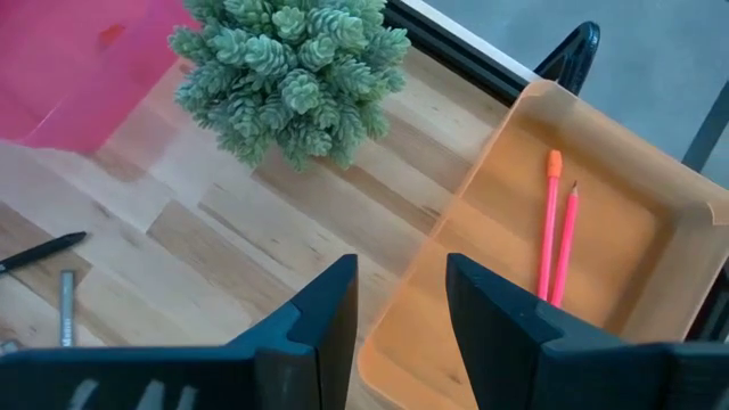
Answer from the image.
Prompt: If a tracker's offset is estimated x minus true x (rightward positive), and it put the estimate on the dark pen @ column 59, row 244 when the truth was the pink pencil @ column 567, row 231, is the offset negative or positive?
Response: Negative

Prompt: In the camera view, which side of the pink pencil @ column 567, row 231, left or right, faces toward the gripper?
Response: Left

